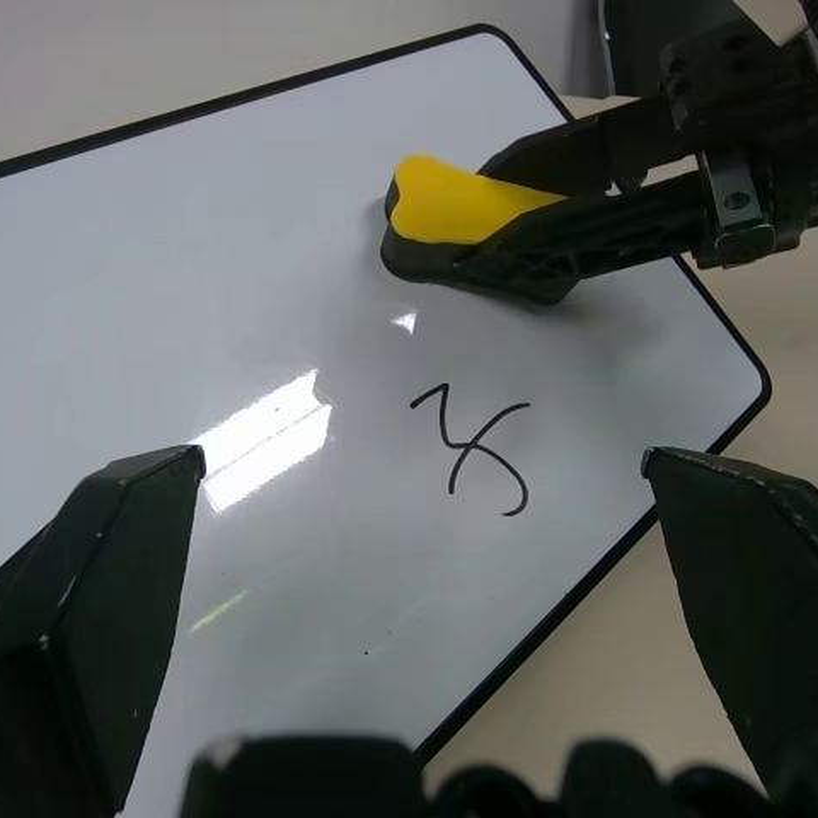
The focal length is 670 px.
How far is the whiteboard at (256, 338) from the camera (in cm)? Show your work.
True size ≈ 19.0 cm
Edge pixels: (111, 143), (498, 663)
Size in pixels = √((498 − 111)² + (663 − 143)²) = 648 px
Distance = focal length × true size / size in pixels = 670 × 19.0 / 648 = 19.6 cm
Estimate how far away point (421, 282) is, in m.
0.223
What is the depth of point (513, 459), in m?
0.210
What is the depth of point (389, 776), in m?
0.049
